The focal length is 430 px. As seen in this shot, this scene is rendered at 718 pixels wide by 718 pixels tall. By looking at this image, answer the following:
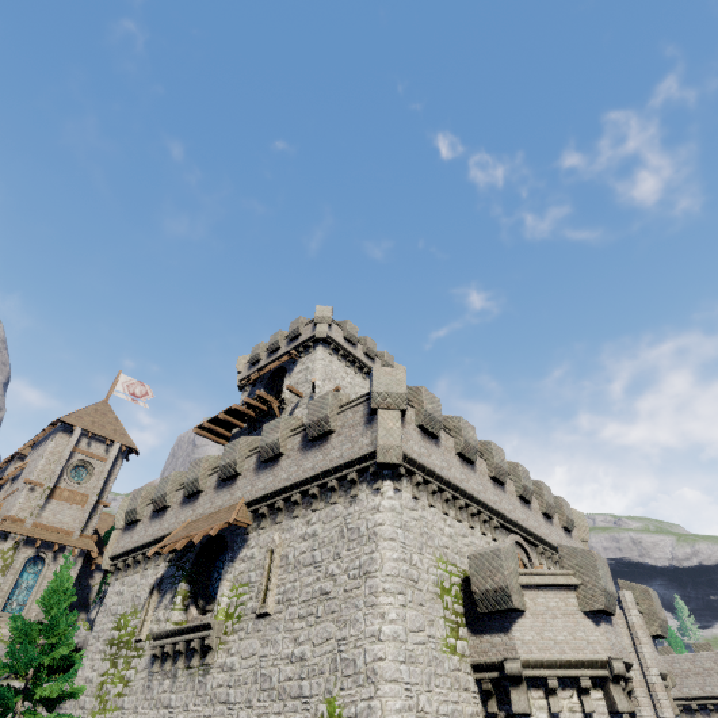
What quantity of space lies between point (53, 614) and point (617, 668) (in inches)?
828

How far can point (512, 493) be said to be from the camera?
21974mm

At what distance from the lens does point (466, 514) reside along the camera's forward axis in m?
18.2

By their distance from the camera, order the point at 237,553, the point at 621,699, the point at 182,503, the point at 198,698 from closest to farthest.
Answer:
the point at 621,699, the point at 198,698, the point at 237,553, the point at 182,503

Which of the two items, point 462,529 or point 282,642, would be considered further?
point 462,529

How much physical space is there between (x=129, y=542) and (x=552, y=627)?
2199cm

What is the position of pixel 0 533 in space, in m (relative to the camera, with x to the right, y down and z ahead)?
(-25.53, 12.68, 33.22)

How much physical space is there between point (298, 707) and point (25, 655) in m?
11.3

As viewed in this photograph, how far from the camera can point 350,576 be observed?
14056 millimetres

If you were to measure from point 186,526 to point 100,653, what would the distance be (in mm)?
7349

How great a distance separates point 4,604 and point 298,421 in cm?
2811

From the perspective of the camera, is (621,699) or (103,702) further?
(103,702)

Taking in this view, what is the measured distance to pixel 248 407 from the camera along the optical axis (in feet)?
111

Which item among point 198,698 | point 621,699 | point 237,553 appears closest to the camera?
point 621,699

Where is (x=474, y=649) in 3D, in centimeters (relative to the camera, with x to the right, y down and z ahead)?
(391, 976, 1436)

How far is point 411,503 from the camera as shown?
15.4 m

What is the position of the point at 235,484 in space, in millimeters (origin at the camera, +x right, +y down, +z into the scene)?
(-5685, 5977, 20794)

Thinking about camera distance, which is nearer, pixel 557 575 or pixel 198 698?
pixel 557 575

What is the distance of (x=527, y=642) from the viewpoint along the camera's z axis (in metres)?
13.7

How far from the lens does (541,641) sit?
1371 centimetres

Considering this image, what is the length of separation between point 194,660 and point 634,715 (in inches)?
606

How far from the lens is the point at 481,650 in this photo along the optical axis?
1420 cm

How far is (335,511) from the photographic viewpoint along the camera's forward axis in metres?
16.0
